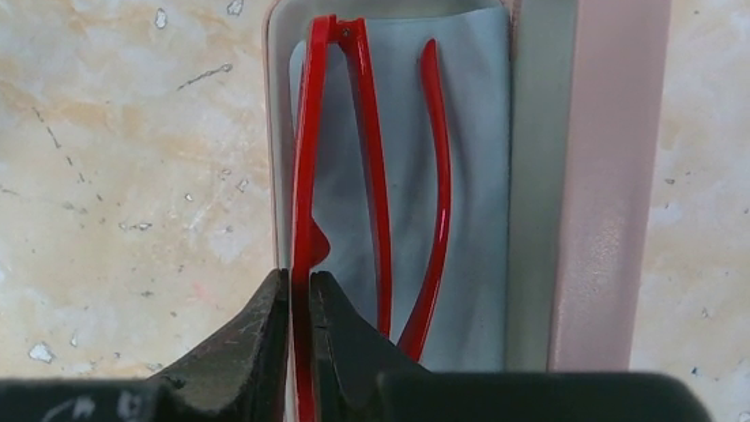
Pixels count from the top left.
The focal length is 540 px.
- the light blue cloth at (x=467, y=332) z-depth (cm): 17.5
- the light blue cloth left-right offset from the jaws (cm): right: 5.4
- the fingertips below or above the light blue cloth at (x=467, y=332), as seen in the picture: above
